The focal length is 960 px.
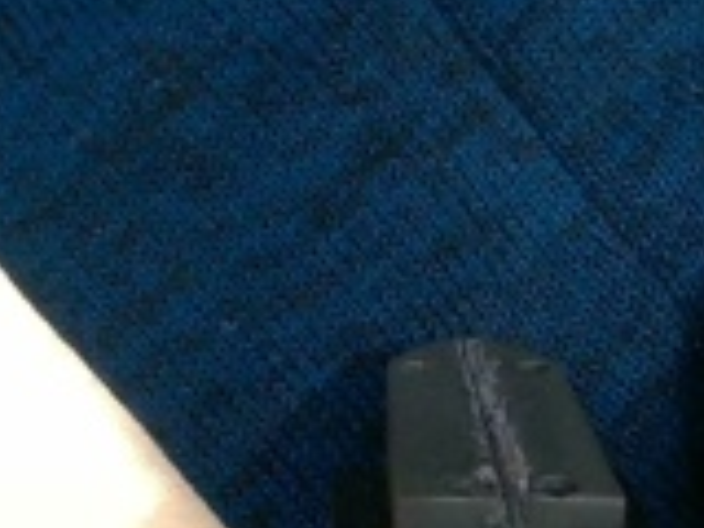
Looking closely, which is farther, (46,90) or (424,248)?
(46,90)

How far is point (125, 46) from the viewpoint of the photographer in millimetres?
106

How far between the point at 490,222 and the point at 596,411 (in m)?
0.023

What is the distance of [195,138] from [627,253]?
0.048 meters

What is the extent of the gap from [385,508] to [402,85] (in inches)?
1.86

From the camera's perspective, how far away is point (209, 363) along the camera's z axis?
97 mm

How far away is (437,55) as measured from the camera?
109 mm

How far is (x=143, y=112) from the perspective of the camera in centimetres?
10.6

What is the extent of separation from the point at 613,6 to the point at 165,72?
0.053 m

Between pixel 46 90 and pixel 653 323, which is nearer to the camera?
pixel 653 323

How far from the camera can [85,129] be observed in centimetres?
12.0

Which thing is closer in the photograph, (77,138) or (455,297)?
(455,297)

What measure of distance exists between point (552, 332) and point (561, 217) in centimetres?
1.3

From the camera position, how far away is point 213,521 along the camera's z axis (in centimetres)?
10.9

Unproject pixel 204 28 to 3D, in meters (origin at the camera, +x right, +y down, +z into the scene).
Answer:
(-0.016, -0.025, 0.106)

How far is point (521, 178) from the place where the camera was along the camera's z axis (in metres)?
0.104

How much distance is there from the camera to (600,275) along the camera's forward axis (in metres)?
0.102

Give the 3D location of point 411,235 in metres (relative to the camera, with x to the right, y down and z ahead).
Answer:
(0.006, -0.003, 0.101)

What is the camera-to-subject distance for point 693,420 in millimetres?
101

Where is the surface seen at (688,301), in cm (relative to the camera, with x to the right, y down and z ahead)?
(3.7, 0.4, 10.3)
